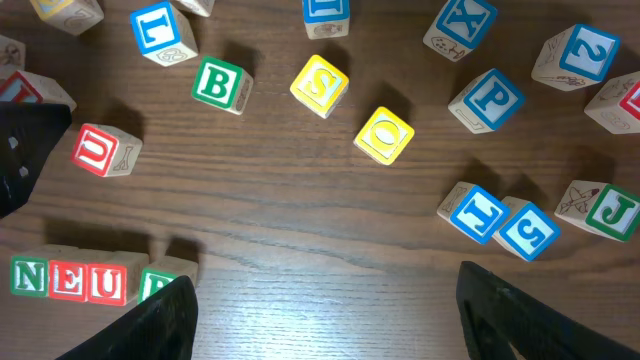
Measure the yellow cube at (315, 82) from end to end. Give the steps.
Real span ≈ 3.2 cm
Endpoints: (301, 72), (339, 100)
Span in the image = √((339 - 301)² + (100 - 72)²) = 47 px
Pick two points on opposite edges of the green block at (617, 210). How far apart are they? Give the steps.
Real span ≈ 2.9 cm
Endpoints: (606, 233), (626, 192)
Span in the image = √((626 - 606)² + (233 - 192)²) = 46 px
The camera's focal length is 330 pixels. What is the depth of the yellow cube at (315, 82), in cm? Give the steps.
Depth = focal length × real span / span in the image = 330 × 3.2 / 47 = 22.5 cm
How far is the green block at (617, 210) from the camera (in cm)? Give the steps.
Depth = focal length × real span / span in the image = 330 × 2.9 / 46 = 20.8 cm
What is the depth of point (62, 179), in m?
0.27
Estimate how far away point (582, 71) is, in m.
0.20
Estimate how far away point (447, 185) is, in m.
0.24
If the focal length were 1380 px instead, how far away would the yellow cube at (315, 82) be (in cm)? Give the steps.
Depth = focal length × real span / span in the image = 1380 × 3.2 / 47 = 94.0 cm
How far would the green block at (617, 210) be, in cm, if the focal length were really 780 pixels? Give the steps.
Depth = focal length × real span / span in the image = 780 × 2.9 / 46 = 49.2 cm
